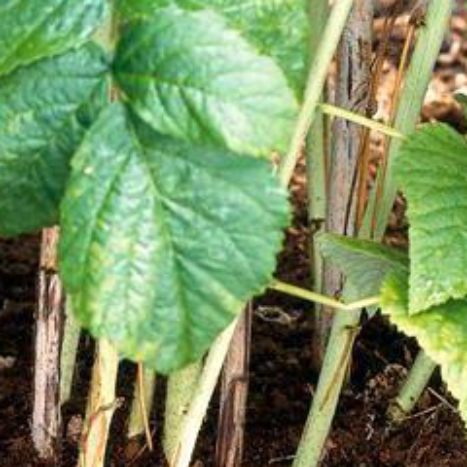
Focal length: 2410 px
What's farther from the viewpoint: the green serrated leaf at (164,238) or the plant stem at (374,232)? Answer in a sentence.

Depth comparison of the green serrated leaf at (164,238) and the plant stem at (374,232): the farther is the plant stem.

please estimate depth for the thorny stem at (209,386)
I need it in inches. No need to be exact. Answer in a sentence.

From the viewpoint of this photo, the thorny stem at (209,386) is 32 in away.

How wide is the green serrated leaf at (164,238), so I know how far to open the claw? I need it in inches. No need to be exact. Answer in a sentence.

Side to side, the width of the green serrated leaf at (164,238) is about 3 in.

